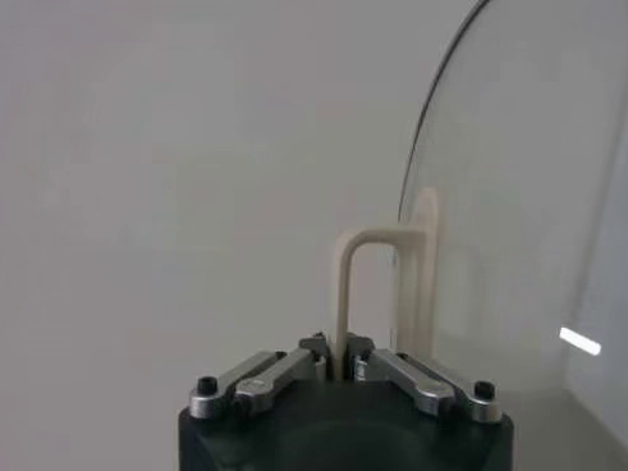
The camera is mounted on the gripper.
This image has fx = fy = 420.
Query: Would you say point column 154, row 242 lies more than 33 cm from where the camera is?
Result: Yes
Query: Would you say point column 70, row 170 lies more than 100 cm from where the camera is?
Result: No
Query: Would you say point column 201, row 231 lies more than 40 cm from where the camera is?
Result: Yes
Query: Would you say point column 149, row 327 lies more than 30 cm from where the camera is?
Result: Yes
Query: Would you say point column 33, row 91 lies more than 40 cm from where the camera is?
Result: Yes
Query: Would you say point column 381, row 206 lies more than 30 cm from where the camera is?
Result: Yes
